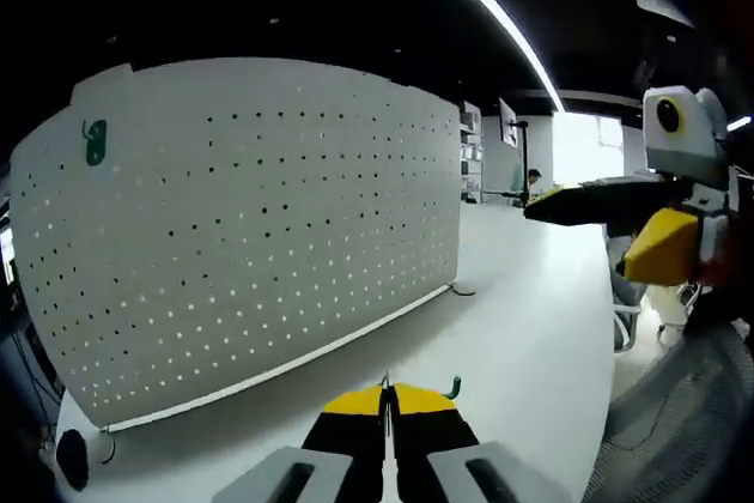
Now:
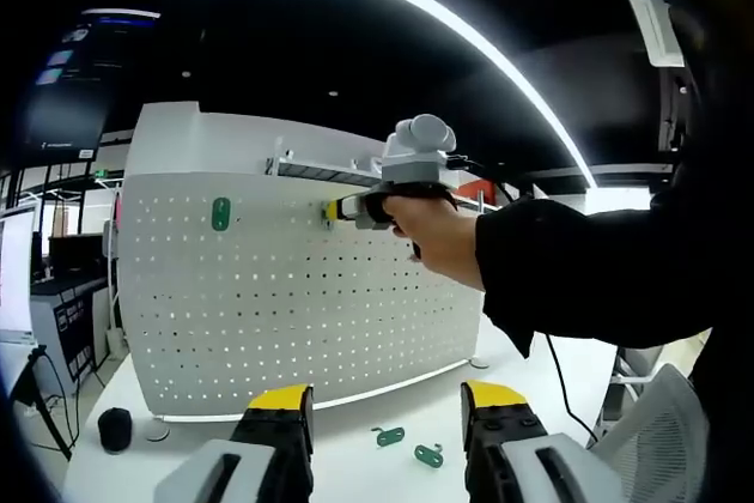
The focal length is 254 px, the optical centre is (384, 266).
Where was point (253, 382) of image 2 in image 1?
[195, 356]
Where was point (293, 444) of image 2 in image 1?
on the gripper
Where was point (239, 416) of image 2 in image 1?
[194, 401]
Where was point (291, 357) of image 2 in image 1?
[236, 311]
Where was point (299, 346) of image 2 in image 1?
[241, 294]
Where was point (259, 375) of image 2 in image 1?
[200, 345]
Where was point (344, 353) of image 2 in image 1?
[302, 293]
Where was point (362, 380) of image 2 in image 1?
[332, 323]
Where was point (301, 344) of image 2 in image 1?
[242, 291]
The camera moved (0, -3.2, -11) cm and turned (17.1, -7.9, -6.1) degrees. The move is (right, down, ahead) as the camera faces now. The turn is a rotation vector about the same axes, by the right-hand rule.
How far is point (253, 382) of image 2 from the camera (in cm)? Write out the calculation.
Match in image 1: (195, 356)
Lens distortion: too large to triangulate
Estimated depth ≈ 31.8 cm
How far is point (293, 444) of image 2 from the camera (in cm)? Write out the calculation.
Match in image 1: it moves with the camera, so can't triangulate
Estimated depth ≈ 6.0 cm
